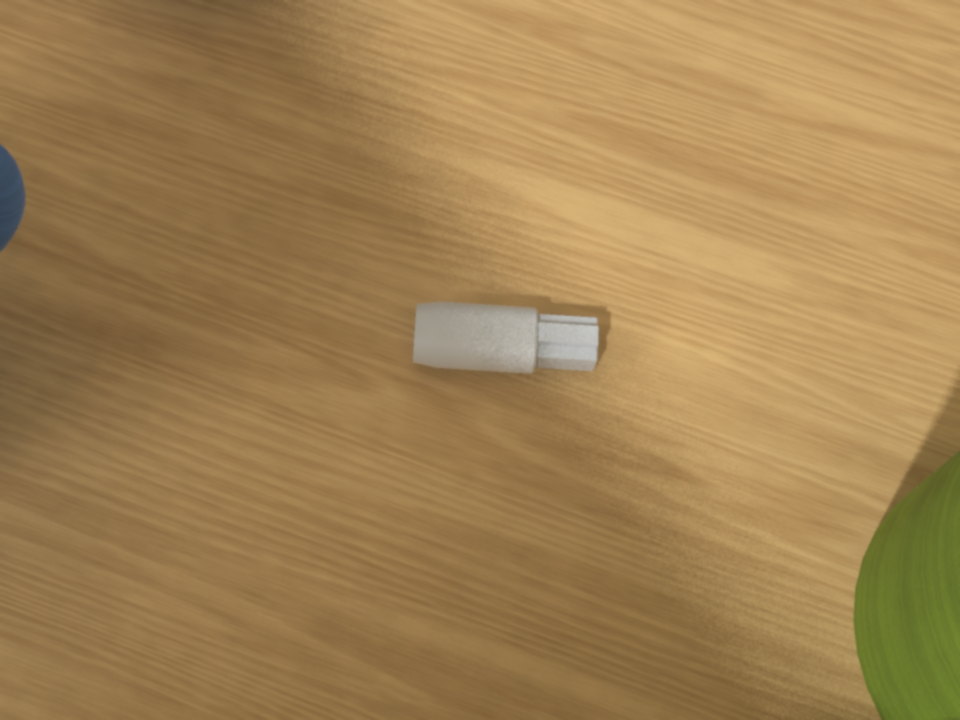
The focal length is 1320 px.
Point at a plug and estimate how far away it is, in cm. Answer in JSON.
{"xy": [502, 338], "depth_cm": 32.1}
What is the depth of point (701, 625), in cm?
30.8
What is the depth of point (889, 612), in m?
0.29
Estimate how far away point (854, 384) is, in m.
0.34
